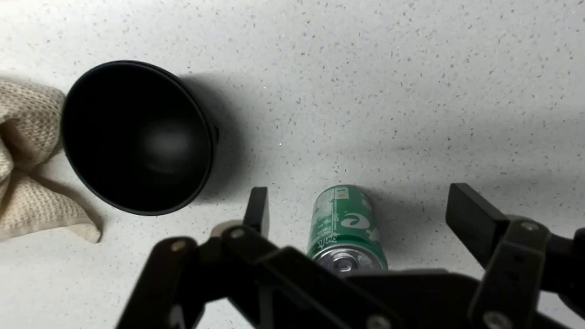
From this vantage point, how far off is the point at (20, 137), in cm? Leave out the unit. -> 28.9
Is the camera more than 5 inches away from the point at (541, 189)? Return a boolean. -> true
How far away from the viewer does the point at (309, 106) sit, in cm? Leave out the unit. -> 29.6
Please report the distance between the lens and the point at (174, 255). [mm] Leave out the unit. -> 103
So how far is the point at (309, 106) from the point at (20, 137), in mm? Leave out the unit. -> 250
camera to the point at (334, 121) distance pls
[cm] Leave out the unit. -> 29.8
